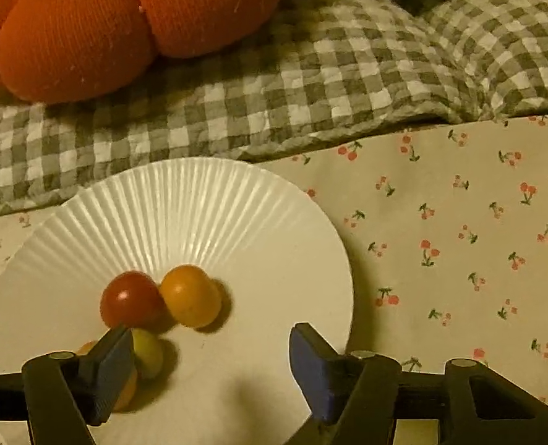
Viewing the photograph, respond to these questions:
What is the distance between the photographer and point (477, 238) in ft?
0.87

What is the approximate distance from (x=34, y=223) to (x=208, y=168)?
160 millimetres

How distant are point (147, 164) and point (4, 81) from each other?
0.473 feet

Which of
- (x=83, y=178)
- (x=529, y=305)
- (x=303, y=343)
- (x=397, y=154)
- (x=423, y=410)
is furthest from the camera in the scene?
(x=83, y=178)

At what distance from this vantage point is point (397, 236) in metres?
0.28

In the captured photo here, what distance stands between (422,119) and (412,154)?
0.116 feet

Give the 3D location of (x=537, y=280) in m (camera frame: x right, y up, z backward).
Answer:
(0.155, -0.033, -0.237)

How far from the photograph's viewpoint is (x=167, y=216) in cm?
28.6

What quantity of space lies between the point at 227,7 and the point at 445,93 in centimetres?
16.8

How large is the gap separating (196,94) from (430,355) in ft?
0.81

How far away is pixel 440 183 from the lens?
294mm

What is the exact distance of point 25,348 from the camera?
0.749ft

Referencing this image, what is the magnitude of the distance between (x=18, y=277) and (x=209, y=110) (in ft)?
0.59

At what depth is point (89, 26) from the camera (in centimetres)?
28.0

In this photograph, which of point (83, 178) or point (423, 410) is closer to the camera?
point (423, 410)

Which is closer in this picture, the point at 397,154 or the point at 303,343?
the point at 303,343

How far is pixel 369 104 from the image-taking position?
0.32 m

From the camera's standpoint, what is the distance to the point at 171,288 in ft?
0.77

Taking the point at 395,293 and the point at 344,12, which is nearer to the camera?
the point at 395,293

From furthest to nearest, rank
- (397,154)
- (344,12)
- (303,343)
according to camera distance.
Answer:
(344,12) → (397,154) → (303,343)

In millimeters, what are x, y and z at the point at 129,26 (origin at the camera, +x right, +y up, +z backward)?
(-97, 136, -288)

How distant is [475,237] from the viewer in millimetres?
266

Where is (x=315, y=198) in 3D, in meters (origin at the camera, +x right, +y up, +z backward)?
(0.027, 0.016, -0.304)
